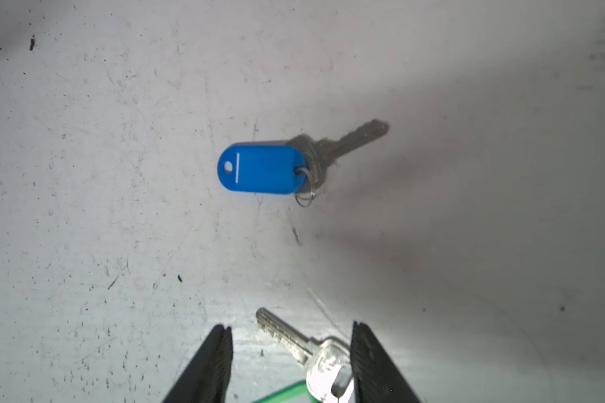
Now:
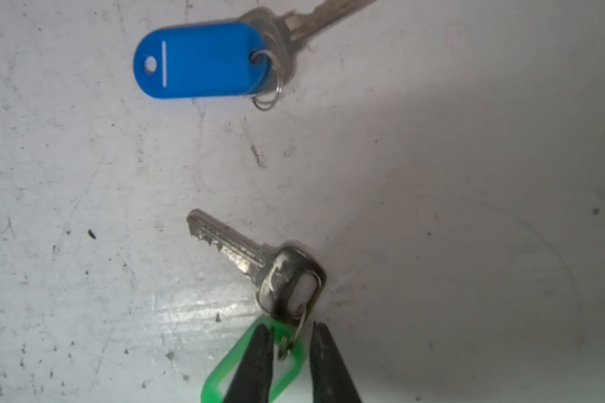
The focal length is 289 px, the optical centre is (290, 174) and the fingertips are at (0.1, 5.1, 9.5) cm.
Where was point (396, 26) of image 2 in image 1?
[399, 153]
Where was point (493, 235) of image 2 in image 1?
[478, 320]
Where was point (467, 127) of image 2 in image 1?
[454, 232]
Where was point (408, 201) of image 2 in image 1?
[408, 283]
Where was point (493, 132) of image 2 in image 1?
[476, 237]
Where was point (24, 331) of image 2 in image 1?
[128, 342]
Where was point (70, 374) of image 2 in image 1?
[155, 380]
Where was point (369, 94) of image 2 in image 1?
[379, 200]
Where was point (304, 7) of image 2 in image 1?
[333, 136]
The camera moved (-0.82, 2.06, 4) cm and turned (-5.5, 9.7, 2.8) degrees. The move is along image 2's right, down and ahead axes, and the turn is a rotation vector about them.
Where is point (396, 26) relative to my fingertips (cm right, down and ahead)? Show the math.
In image 1: (399, 153)
Lens distortion: small
Corrected for the turn = (399, 153) rotated by (5.5, -9.7, -2.8) degrees = (345, 122)
Disparity in y = 122 - 26 = 96 px
Pixels from centre = 122 - 174 = -52 px
Depth = (focal length · move down - pixels from centre · move ahead) / disparity = (289 · 2.06 - (-52) · 4) / 96 = (595.34 - (-208)) / 96 = 803.34 / 96 = 8.4 cm
Right of the camera ≈ 3.1 cm
Down from the camera ≈ -4.0 cm
Offset = (right, down, depth) - fingertips = (3.1, -4.0, 8.4) - (0.1, 5.1, 9.5) = (3.0, -9.1, -1.1) cm
Between the fingers? no
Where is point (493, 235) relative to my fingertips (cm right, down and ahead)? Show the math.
In image 1: (478, 320)
Lens distortion: small
Corrected for the turn = (478, 320) rotated by (5.5, -9.7, -2.8) degrees = (414, 269)
Disparity in x = 414 - 493 = -79 px
Pixels from centre = 414 - 290 = 124 px
Depth = (focal length · move right - pixels from centre · move ahead) / disparity = (289 · (-0.82) - 124 · 4) / (-79) = (-236.98 - 496) / (-79) = -732.98 / (-79) = 9.3 cm
Right of the camera ≈ 6.5 cm
Down from the camera ≈ 1.8 cm
Offset = (right, down, depth) - fingertips = (6.5, 1.8, 9.3) - (0.1, 5.1, 9.5) = (6.4, -3.3, -0.2) cm
Between the fingers? no
